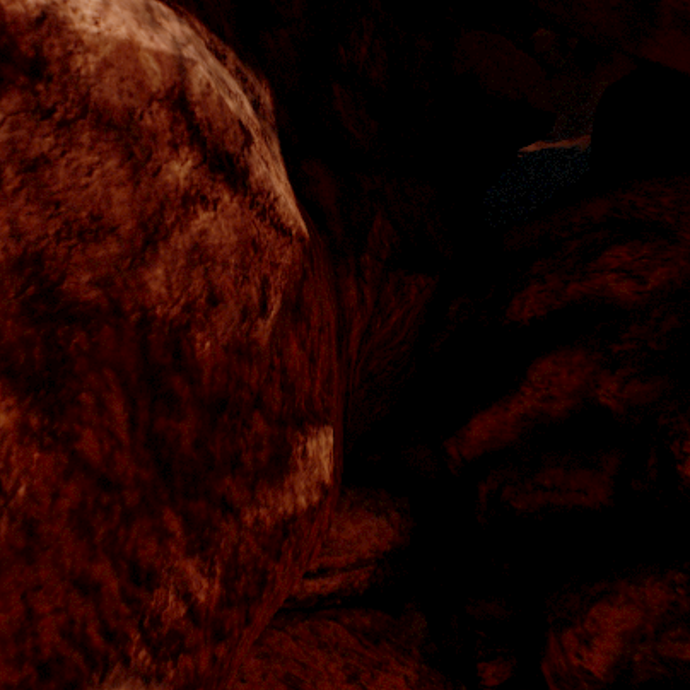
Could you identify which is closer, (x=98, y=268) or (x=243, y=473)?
(x=98, y=268)

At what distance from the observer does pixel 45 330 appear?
238cm

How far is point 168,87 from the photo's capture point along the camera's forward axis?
306 cm

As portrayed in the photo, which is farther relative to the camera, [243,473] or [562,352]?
[562,352]

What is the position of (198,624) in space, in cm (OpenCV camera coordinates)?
(-87, 159, 337)

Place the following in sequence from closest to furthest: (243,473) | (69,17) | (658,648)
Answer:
1. (69,17)
2. (243,473)
3. (658,648)

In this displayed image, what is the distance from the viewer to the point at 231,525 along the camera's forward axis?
364 centimetres

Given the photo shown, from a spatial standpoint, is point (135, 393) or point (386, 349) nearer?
point (135, 393)

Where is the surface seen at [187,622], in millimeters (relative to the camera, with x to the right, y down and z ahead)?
(-920, 1553, 3304)

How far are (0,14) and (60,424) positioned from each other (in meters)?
1.87

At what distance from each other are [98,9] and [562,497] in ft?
23.4

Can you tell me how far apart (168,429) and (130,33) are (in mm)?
2291

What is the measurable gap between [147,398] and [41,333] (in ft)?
2.38

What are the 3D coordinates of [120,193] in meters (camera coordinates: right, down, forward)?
(-1.18, -0.80, 2.70)

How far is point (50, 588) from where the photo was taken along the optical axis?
2.57 metres

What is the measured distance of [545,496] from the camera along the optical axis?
24.6 feet

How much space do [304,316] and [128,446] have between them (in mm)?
1821

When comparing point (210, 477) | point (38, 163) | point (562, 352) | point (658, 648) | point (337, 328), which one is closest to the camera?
point (38, 163)

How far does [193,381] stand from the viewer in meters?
3.22

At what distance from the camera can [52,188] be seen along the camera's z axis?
2.39 m

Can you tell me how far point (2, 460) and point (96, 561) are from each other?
2.69 feet

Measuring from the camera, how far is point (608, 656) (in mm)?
6039

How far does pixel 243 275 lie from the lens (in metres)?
3.51
